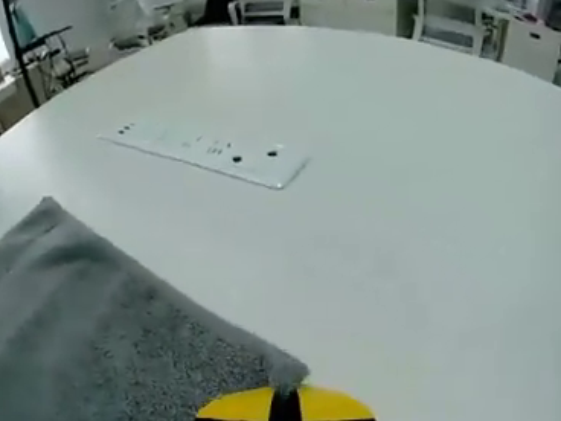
Input: If I'm looking through this camera, how far away is the white desk seen at x=429, y=192?
(a) 5 inches
(b) 10 inches
Output: (b)
Input: Does the spot at x=523, y=247 fall at a range of less than 4 inches from the camera?
(a) Yes
(b) No
Output: (b)
Input: Calculate the distance from the spot at x=87, y=196 to the towel seen at x=61, y=376.
(a) 8 inches
(b) 13 inches
Output: (a)
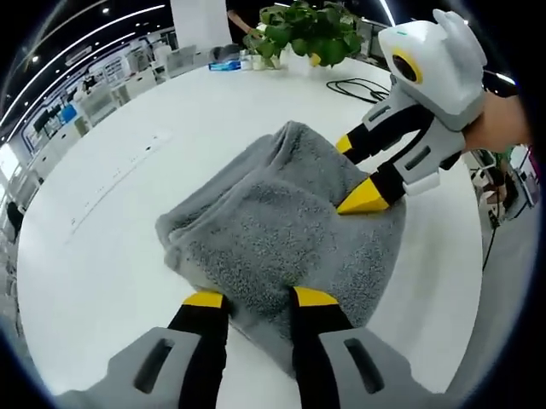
Input: If I'm looking through this camera, how far away is the spot at x=293, y=209?
(a) 6 inches
(b) 2 inches
(c) 3 inches
(d) 4 inches
Output: (a)
Input: Does the spot at x=225, y=277 fall at a range of less than 2 inches from the camera?
(a) Yes
(b) No
Output: (b)
Input: Calculate the distance from the spot at x=130, y=221 to the spot at x=121, y=141.
(a) 11 inches
(b) 17 inches
Output: (a)
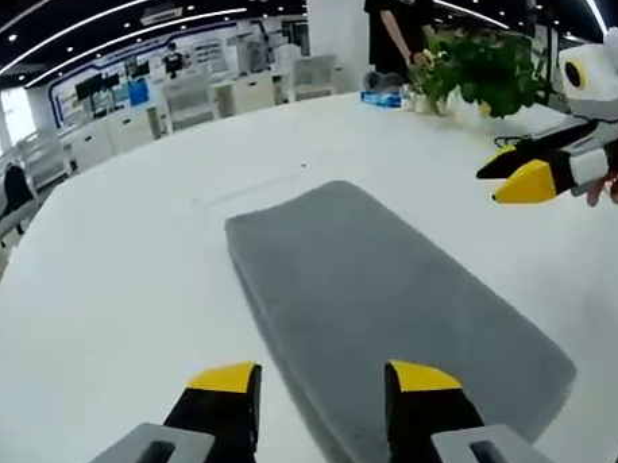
Input: If I'm looking through this camera, how far away is the spot at x=185, y=41?
(a) 100 inches
(b) 190 inches
Output: (b)
Input: Does the potted plant seen at x=479, y=61 fall at a range of less than 10 inches from the camera?
(a) Yes
(b) No
Output: (b)
Input: Calculate the distance from the potted plant seen at x=479, y=61 to the grey towel seen at x=385, y=307.
(a) 41 inches
(b) 17 inches
(c) 26 inches
Output: (c)
